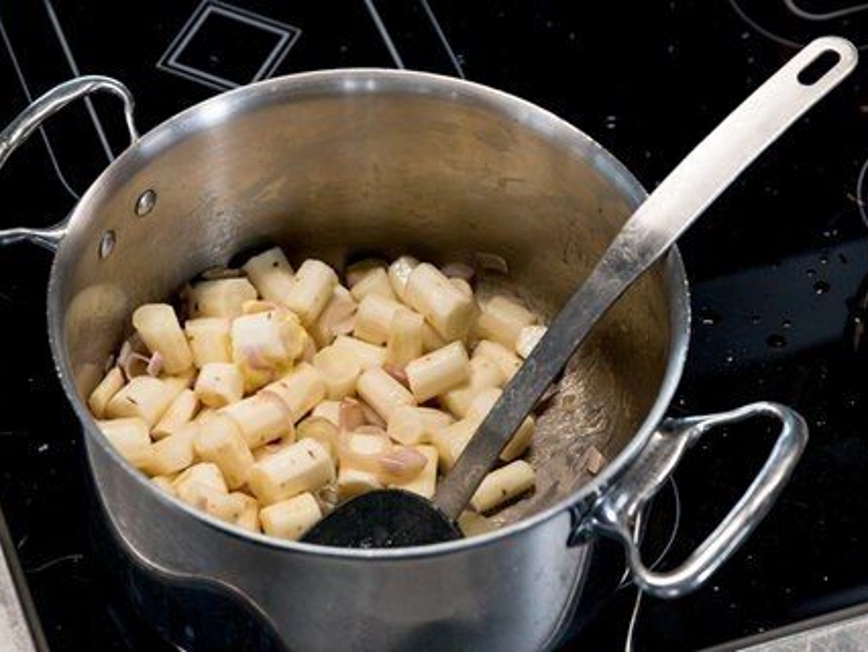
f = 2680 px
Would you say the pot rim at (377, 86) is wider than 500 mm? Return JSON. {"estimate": false}
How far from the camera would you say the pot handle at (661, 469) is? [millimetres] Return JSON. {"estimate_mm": 962}
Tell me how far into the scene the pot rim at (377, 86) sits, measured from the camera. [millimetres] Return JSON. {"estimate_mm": 1059}
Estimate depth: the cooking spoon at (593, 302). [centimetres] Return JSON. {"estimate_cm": 100.4}
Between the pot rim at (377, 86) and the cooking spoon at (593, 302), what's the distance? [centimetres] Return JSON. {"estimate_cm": 13.2}
